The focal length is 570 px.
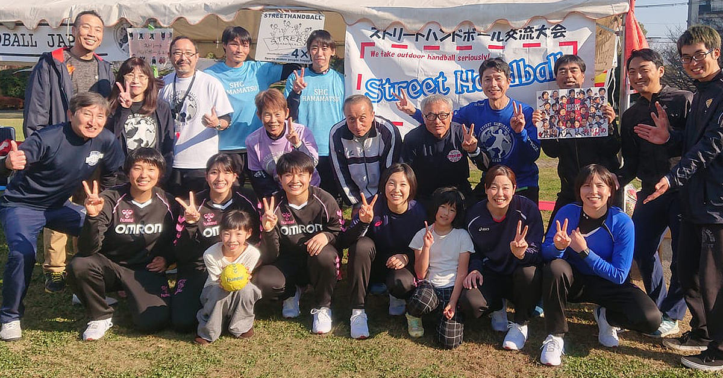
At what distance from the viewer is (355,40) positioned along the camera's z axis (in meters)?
5.34

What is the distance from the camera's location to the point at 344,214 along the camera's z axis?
277 inches

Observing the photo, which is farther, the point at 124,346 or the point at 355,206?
the point at 355,206

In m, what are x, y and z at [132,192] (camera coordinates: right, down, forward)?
(-1.58, 0.02, 3.91)

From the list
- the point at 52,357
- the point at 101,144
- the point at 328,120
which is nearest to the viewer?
the point at 52,357

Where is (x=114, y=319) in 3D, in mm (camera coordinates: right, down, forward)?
(-1727, 911, 3967)

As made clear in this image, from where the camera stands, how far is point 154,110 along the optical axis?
443 cm

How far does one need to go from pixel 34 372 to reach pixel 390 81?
3.66m

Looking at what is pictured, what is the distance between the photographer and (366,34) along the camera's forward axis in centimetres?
531

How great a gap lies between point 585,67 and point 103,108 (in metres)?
3.89

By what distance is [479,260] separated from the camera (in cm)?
372

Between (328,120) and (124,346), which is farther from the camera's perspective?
(328,120)

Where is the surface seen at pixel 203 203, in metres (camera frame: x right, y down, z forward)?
(-1.11, 0.10, 3.96)

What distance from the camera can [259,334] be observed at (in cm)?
372

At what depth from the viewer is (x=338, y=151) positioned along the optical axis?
443 cm

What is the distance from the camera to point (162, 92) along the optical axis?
4723 mm

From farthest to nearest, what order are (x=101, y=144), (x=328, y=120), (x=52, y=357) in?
(x=328, y=120), (x=101, y=144), (x=52, y=357)

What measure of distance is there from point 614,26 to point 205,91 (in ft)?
12.0

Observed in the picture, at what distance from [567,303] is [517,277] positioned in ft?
3.16

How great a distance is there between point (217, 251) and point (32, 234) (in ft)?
4.07

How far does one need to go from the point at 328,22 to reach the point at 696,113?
20.3 feet

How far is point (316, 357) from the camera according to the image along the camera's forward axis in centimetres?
341
